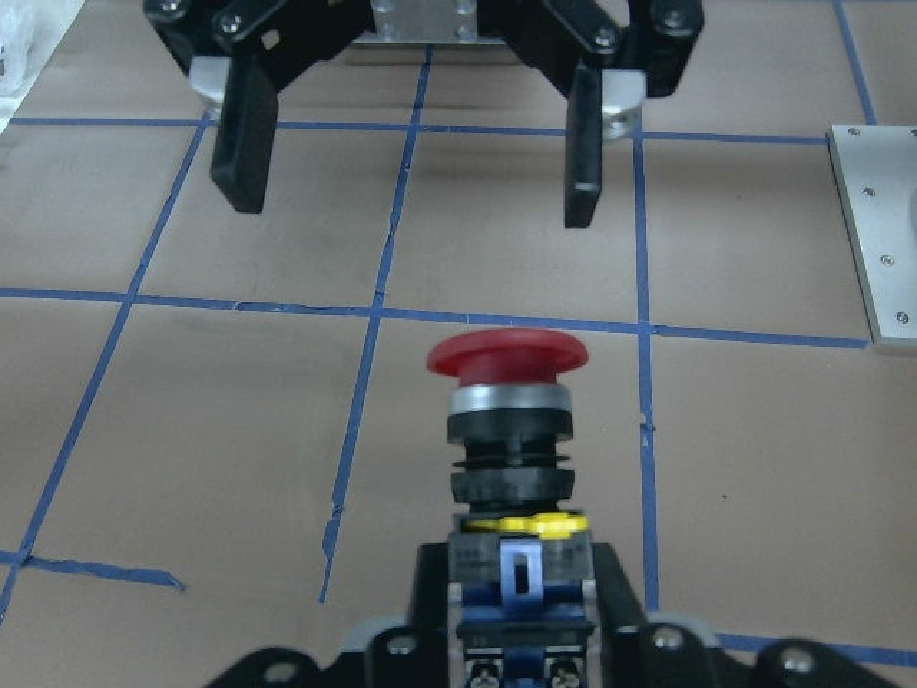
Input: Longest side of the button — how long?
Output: 36 millimetres
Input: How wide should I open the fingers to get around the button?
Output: 12 millimetres
